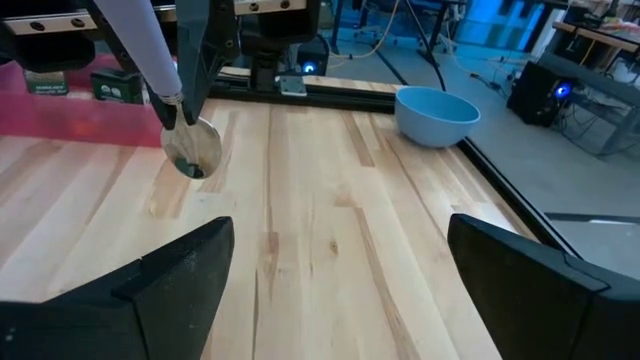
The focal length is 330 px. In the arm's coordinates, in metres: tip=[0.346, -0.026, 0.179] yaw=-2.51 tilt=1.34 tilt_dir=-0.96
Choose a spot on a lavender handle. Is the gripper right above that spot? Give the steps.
Lavender handle: pixel (158, 69)
Going straight down, the gripper lands: below the image
Gap right in the image ≈ -0.080 m
Gap up in the image ≈ 0.056 m
Image right, in the arm's axes = (cos(yaw), sin(yaw)) = (cos(-2.51), sin(-2.51)) = (-0.807, -0.590)
Image up, in the arm's axes = (-sin(yaw), cos(yaw)) = (0.590, -0.807)
Move = gap right · image right + gap up · image up = -0.080 · (-0.807, -0.590) + 0.056 · (0.590, -0.807) = (0.098, 0.002) m
Goal = tip + move = (0.346, -0.026) + (0.098, 0.002) = (0.444, -0.024) m
Distance to move = √(0.098² + 0.002²) = 0.098 m
Lined up (within 0.02 m)? 0.098 ≥ 0.02, so no
